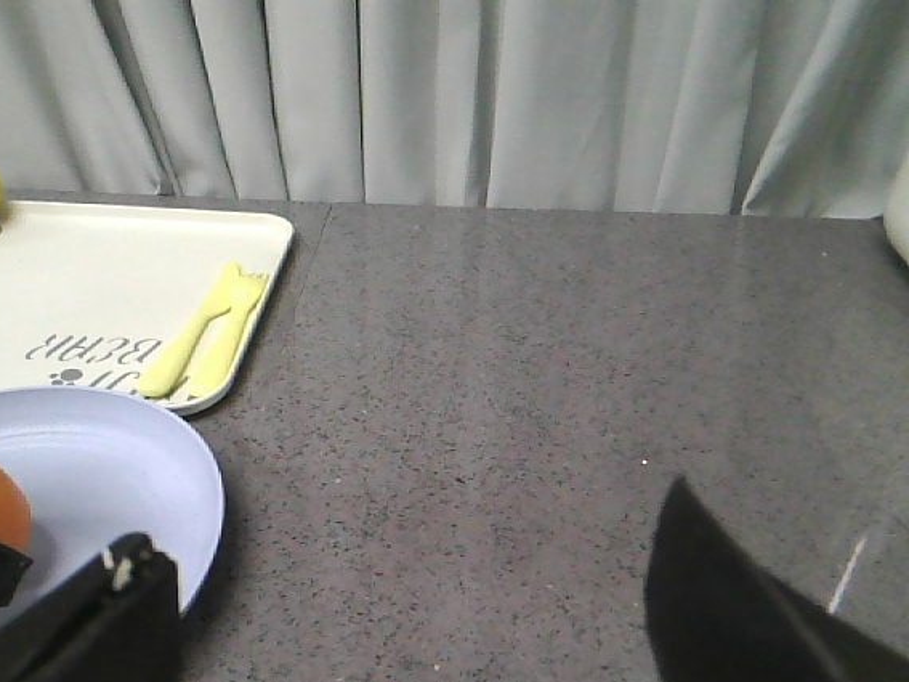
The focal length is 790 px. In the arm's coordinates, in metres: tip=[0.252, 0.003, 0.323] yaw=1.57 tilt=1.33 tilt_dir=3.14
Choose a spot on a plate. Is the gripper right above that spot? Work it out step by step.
Plate: pixel (105, 464)
Where the gripper would land: below the picture
Gap right in the picture: about -0.166 m
Gap up in the picture: about 0.251 m
Picture right, in the arm's axes = (cos(yaw), sin(yaw)) = (cos(1.57), sin(1.57)) = (0.001, 1.000)
Picture up, in the arm's axes = (-sin(yaw), cos(yaw)) = (-1.000, 0.001)
Move = gap right * picture right + gap up * picture up = -0.166 * (0.001, 1.000) + 0.251 * (-1.000, 0.001) = (-0.251, -0.166) m
New position = tip + move = (0.252, 0.003) + (-0.251, -0.166) = (0.001, -0.163) m
Distance to move = sqrt((-0.251)^2 + (-0.166)^2) = 0.301 m
Lined up (within 0.02 m)? 0.301 >= 0.02, so no
